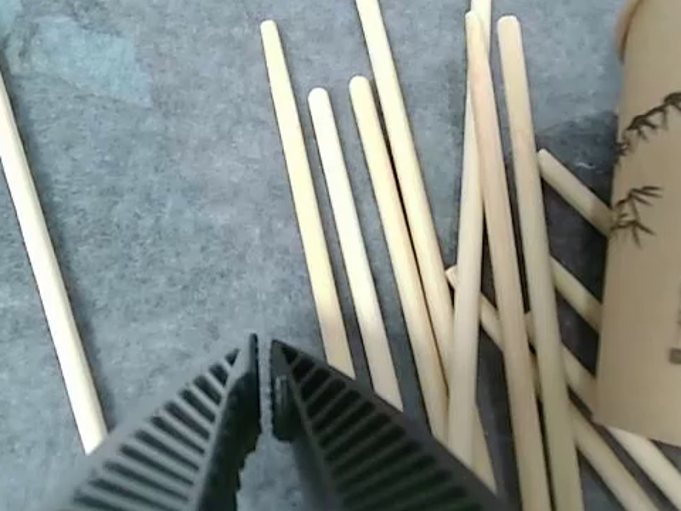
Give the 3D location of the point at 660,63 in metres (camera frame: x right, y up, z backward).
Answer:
(0.059, 0.035, -0.122)

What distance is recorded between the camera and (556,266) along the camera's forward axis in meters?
0.160

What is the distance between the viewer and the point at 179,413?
10.4 cm

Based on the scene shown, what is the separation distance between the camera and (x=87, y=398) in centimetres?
14.4

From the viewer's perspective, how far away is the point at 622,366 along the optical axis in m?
0.122

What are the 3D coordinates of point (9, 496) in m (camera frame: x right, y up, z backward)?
(-0.074, -0.054, -0.141)

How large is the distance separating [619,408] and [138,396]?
0.335 feet

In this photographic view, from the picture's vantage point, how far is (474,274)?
0.154 m

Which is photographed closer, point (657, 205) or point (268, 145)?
point (657, 205)

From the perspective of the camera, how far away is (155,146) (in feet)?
0.539

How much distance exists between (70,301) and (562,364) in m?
0.118

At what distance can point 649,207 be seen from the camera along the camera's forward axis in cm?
11.9

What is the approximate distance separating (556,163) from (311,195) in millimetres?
63

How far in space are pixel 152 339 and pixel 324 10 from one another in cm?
10.0

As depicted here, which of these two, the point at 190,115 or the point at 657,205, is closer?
the point at 657,205

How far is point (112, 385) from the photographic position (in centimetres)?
14.8

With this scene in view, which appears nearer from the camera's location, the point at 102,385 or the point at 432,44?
the point at 102,385
